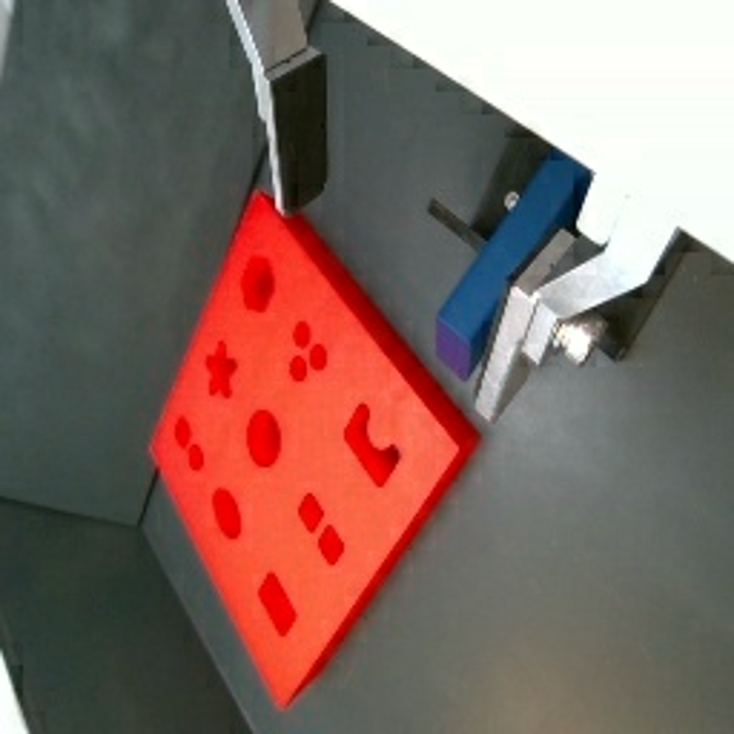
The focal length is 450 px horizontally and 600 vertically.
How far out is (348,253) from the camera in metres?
0.385

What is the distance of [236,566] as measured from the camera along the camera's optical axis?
0.389 m

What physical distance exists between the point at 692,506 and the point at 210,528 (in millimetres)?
363

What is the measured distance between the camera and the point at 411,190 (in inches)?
13.91

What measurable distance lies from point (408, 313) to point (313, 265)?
7.9 cm

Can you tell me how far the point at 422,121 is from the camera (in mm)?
348

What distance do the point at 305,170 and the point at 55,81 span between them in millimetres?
342

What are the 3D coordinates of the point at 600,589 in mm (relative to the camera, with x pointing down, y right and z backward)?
(106, 156, -286)

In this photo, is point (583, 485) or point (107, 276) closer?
point (583, 485)

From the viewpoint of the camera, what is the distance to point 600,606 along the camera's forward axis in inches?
11.26

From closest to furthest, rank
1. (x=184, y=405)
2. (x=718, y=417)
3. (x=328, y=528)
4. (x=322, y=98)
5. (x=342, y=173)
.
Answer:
1. (x=322, y=98)
2. (x=718, y=417)
3. (x=328, y=528)
4. (x=342, y=173)
5. (x=184, y=405)

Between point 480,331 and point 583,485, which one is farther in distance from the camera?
point 583,485

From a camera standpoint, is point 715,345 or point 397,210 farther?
point 397,210

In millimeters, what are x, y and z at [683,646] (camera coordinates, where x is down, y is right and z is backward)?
(123, 193, -263)

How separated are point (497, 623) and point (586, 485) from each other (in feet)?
0.323

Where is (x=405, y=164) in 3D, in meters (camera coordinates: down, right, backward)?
(-0.122, 0.037, -0.356)

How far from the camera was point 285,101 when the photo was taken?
0.148 meters

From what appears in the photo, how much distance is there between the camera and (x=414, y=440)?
0.299m

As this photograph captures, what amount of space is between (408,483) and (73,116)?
1.213ft

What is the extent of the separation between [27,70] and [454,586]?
18.39 inches

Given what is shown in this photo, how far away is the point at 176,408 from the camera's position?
0.429m

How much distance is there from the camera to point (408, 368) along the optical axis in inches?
12.62

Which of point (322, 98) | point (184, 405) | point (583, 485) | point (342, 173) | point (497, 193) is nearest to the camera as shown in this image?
point (322, 98)
